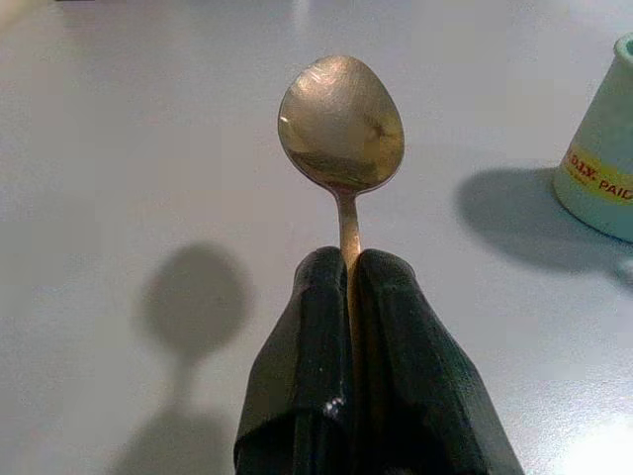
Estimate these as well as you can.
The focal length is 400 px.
Nearer to camera: the surface at (99,380), or the surface at (240,258)? Reply in plain English.
The surface at (99,380) is nearer.
For this image, determine the depth of the surface at (187,177). Use meters. A rough figure will do. Reply in plain English.
Approximately 0.25 m.
Which lies at a shorter distance from the camera: the surface at (544,289) or the surface at (379,271)? Reply in plain English.
Pretty sure it's the surface at (379,271).
From the camera, how far is the surface at (319,175), in meters? A rough figure will do. Reply in plain English.
The depth is 0.13 m.
Give the depth of the surface at (299,162) relative to the camera. Use meters. A rough figure will do. Reply in plain English.
Its depth is about 0.13 m.
From the surface at (99,380), how far is the surface at (319,175), in meters? A rough figure will do. Reply in plain English.
Around 0.12 m.
Estimate the real-world distance between the surface at (240,258) and the surface at (187,177). Use meters. A rough figure will do. Reply in plain English.
Roughly 0.08 m.
